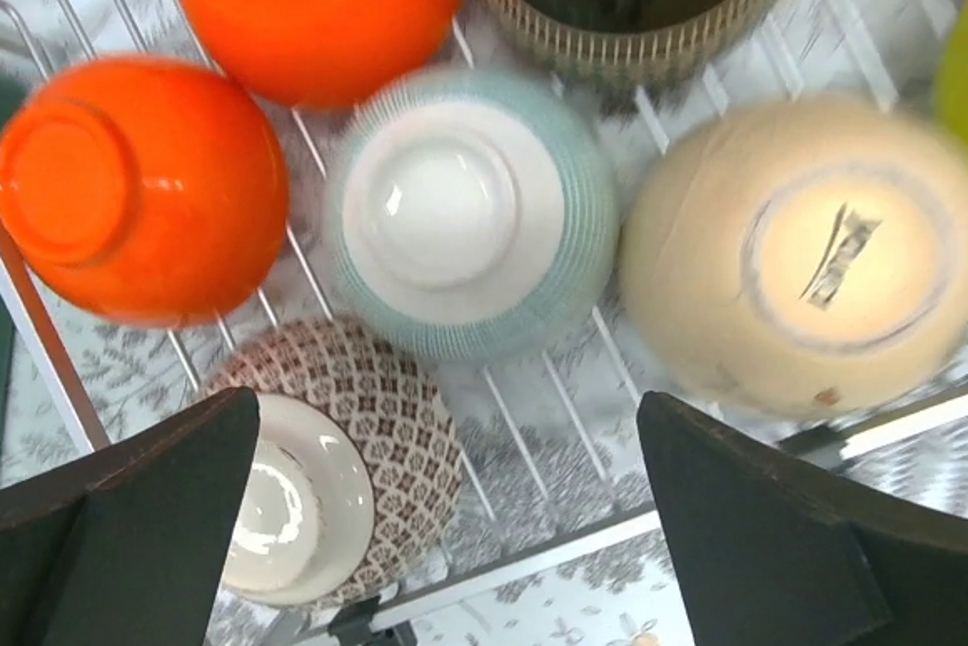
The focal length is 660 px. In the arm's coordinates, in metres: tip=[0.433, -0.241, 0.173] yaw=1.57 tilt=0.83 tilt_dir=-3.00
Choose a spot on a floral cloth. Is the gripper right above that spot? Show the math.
Floral cloth: pixel (586, 641)
Going straight down, the gripper lands at: (483, 367)
Gap right in the image ≈ 0.041 m
Gap up in the image ≈ -0.136 m
Image right, in the arm's axes = (cos(yaw), sin(yaw)) = (cos(1.57), sin(1.57)) = (0.001, 1.000)
Image up, in the arm's axes = (-sin(yaw), cos(yaw)) = (-1.000, 0.001)
Move = gap right * image right + gap up * image up = 0.041 * (0.001, 1.000) + (-0.136) * (-1.000, 0.001) = (0.136, 0.041) m
Target = tip + move = (0.433, -0.241) + (0.136, 0.041) = (0.569, -0.200) m
Length of the move = sqrt(0.136^2 + 0.041^2) = 0.142 m
Lined up (within 0.02 m)? 0.142 >= 0.02, so no
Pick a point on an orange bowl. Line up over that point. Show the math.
Orange bowl: pixel (141, 174)
Going straight down, the gripper lands at: (483, 367)
Gap right in the image ≈ -0.112 m
Gap up in the image ≈ 0.064 m
Image right, in the arm's axes = (cos(yaw), sin(yaw)) = (cos(1.57), sin(1.57)) = (0.001, 1.000)
Image up, in the arm's axes = (-sin(yaw), cos(yaw)) = (-1.000, 0.001)
Move = gap right * image right + gap up * image up = -0.112 * (0.001, 1.000) + 0.064 * (-1.000, 0.001) = (-0.064, -0.112) m
Target = tip + move = (0.433, -0.241) + (-0.064, -0.112) = (0.369, -0.353) m
Length of the move = sqrt((-0.064)^2 + (-0.112)^2) = 0.129 m
Already lined up (within 0.02 m)? 0.129 >= 0.02, so no
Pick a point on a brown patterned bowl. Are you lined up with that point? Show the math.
Brown patterned bowl: pixel (383, 403)
Going straight down, the gripper lands at: (483, 367)
Gap right in the image ≈ -0.036 m
Gap up in the image ≈ -0.014 m
Image right, in the arm's axes = (cos(yaw), sin(yaw)) = (cos(1.57), sin(1.57)) = (0.001, 1.000)
Image up, in the arm's axes = (-sin(yaw), cos(yaw)) = (-1.000, 0.001)
Move = gap right * image right + gap up * image up = -0.036 * (0.001, 1.000) + (-0.014) * (-1.000, 0.001) = (0.014, -0.036) m
Target = tip + move = (0.433, -0.241) + (0.014, -0.036) = (0.447, -0.277) m
Length of the move = sqrt(0.014^2 + (-0.036)^2) = 0.039 m
Lined up (within 0.02 m)? 0.039 >= 0.02, so no
